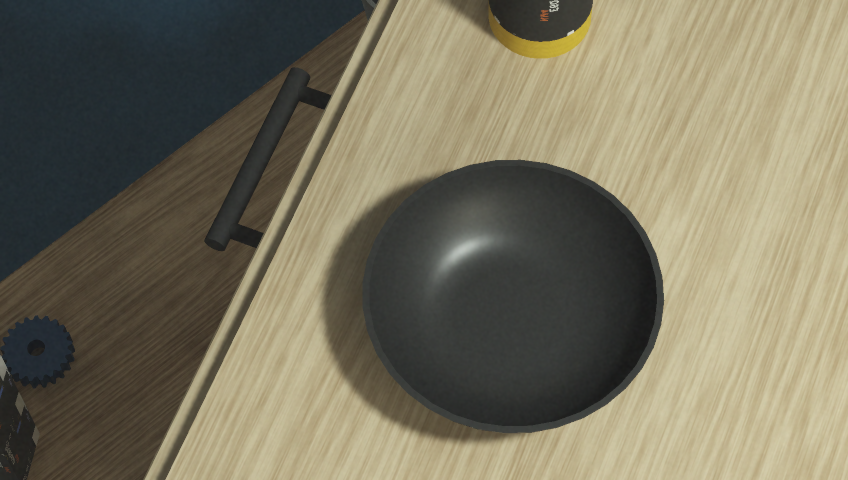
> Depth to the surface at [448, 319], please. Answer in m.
0.92 meters
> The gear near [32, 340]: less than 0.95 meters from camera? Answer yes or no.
No
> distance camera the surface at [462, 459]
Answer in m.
0.90 meters
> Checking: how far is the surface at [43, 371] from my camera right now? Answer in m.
1.30 meters
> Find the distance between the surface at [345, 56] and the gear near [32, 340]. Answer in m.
0.29 meters
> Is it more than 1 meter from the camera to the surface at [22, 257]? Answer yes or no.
Yes
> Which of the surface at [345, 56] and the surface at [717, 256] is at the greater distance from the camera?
The surface at [345, 56]
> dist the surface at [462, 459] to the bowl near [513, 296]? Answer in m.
0.08 meters
